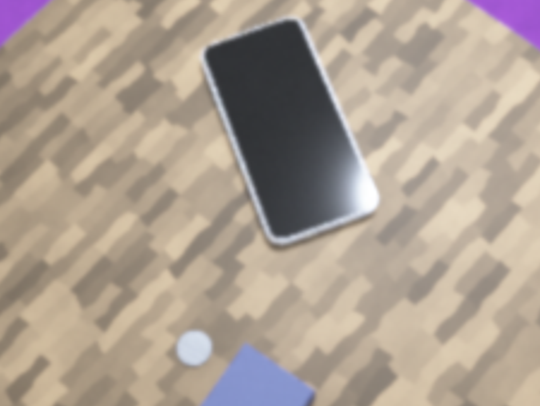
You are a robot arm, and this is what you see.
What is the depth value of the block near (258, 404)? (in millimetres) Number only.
321
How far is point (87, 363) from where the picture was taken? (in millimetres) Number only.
381
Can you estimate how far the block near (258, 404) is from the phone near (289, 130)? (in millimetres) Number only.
182
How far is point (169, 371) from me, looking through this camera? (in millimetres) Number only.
376
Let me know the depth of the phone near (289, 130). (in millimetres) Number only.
424
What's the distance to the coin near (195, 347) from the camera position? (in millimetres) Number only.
379
